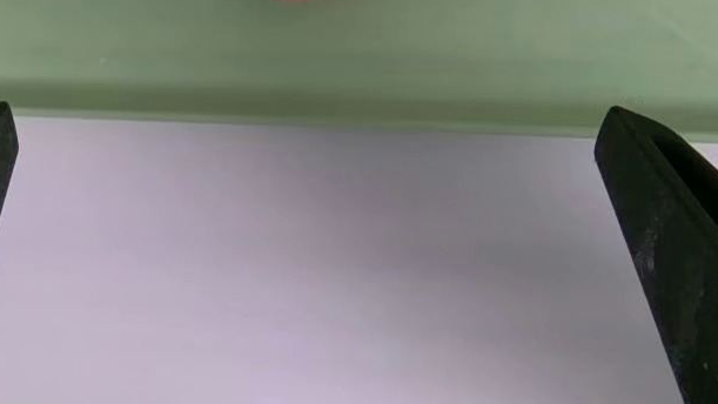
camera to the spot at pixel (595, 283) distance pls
25.2 cm.
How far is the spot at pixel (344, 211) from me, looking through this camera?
24.2 cm.
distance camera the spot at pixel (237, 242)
24.7 cm.
